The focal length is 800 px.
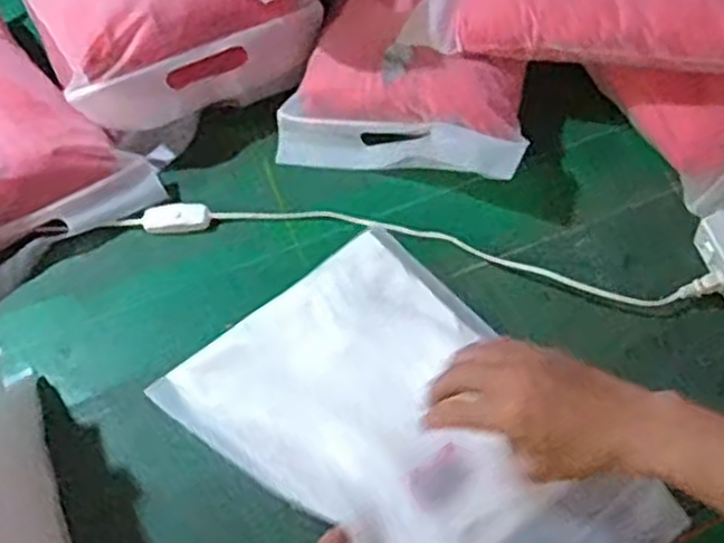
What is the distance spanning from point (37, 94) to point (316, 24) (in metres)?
0.26

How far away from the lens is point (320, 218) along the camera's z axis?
29.34 inches

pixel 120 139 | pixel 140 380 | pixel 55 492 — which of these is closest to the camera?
pixel 55 492

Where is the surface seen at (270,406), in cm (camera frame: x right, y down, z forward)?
(-6.9, 10.4, 62.8)

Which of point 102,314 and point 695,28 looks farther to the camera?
point 102,314

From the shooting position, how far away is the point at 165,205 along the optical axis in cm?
75.8

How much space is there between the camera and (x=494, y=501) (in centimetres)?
58.1

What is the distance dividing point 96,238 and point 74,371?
123mm

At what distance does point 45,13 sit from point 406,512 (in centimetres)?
55.2

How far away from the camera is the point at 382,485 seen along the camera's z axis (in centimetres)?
57.9

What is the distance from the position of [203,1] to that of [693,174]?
0.46 metres

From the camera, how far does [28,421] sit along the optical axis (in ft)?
2.13

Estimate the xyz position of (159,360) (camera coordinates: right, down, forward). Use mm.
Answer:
(-169, 76, 700)

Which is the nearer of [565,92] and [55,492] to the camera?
[55,492]

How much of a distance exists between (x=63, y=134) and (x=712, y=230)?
1.872ft

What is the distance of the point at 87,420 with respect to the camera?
67.2cm

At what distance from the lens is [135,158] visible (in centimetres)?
76.5

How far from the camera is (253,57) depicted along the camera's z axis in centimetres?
76.0

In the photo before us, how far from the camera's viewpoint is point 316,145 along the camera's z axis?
0.77 metres

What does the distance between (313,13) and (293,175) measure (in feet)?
0.51

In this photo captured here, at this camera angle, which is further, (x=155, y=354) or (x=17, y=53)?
(x=17, y=53)

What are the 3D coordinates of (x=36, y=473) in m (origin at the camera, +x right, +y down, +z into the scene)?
(-0.238, 0.149, 0.618)

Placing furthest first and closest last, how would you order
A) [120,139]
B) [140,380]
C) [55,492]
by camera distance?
[120,139]
[140,380]
[55,492]
